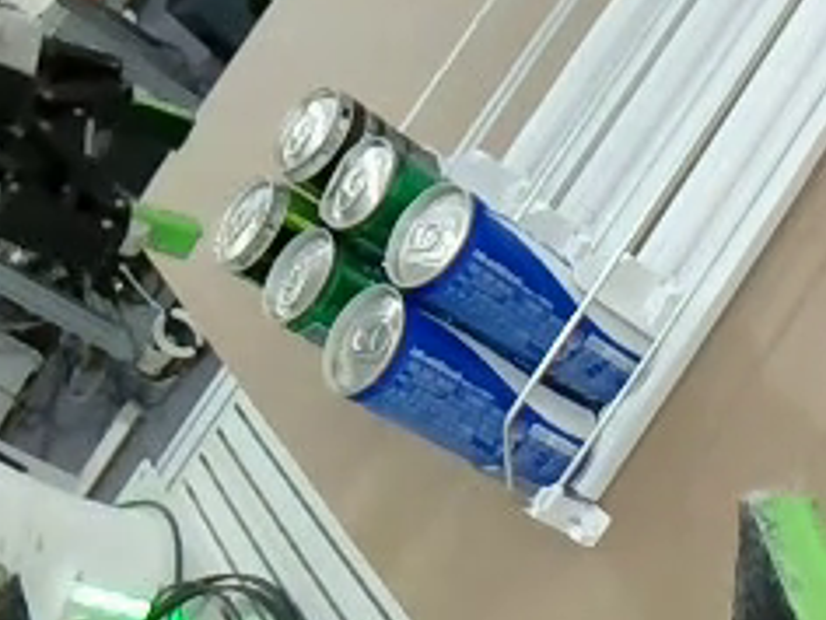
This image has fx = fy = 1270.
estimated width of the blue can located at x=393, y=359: 4.8 cm
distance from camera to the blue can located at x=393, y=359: 52.9 cm
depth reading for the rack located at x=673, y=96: 69.4 cm
